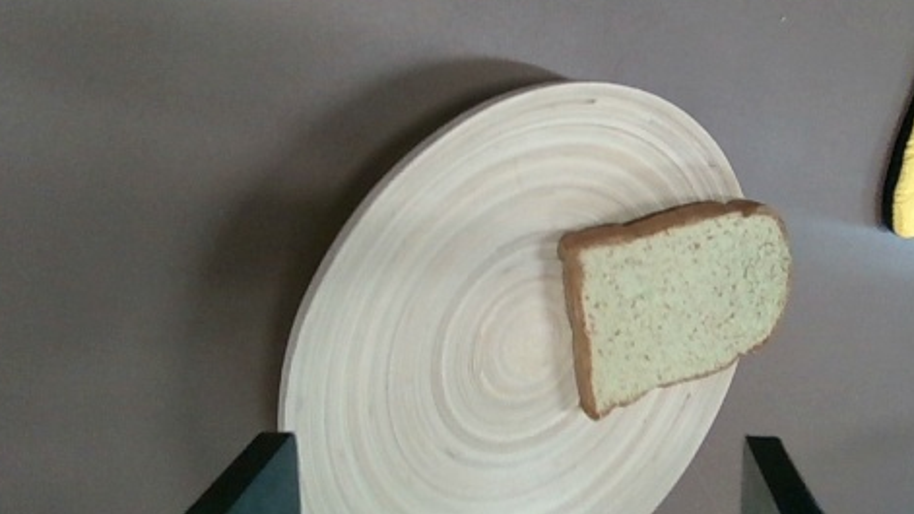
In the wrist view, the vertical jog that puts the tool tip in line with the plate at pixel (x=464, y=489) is 12.4 cm down.
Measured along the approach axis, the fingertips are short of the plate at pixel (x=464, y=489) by 24.5 cm.
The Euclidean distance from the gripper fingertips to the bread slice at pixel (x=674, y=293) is 29.0 cm.
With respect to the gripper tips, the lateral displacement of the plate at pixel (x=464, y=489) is 4.7 cm to the left.
